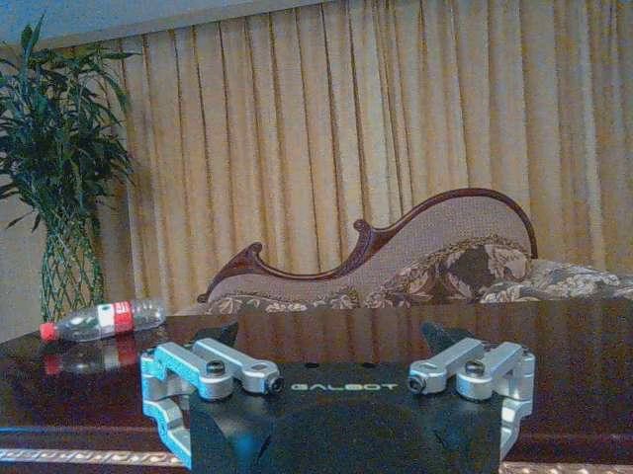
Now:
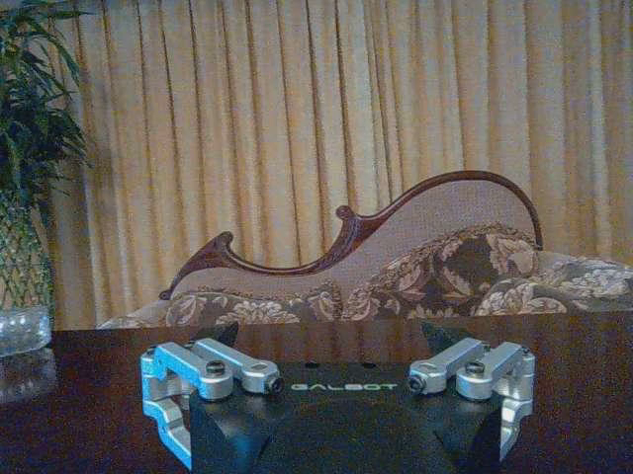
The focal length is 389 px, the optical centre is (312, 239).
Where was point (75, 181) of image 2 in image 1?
[120, 197]
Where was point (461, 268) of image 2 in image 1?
[463, 273]
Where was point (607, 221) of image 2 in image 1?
[601, 232]
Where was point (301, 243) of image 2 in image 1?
[321, 252]
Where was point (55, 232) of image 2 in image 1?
[100, 243]
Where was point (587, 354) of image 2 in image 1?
[524, 322]
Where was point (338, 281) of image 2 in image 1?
[356, 286]
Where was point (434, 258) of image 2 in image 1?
[440, 265]
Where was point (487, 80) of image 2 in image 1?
[488, 105]
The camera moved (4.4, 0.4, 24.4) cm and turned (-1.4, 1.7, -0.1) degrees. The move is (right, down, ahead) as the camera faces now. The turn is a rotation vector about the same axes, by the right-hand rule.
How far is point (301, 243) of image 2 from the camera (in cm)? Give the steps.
In image 1: (321, 252)
Lens distortion: small
Corrected for the turn = (321, 252) rotated by (1.4, -1.7, 0.1) degrees = (309, 242)
Disparity in x = 309 - 301 = 8 px, too small to triangulate
Estimated depth ~ 228.6 cm
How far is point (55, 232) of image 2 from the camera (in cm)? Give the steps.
In image 1: (100, 243)
Lens distortion: small
Corrected for the turn = (100, 243) rotated by (1.4, -1.7, 0.1) degrees = (85, 233)
Disparity in x = 85 - 55 = 30 px
Pixels from centre = 85 - 312 = -227 px
Depth = (focal length * move right - pixels from centre * move ahead) / disparity = (389 * 4.4 - (-227) * 24.4) / 30 = (1711.6 - (-5538.8)) / 30 = 7250.4 / 30 = 241.7 cm
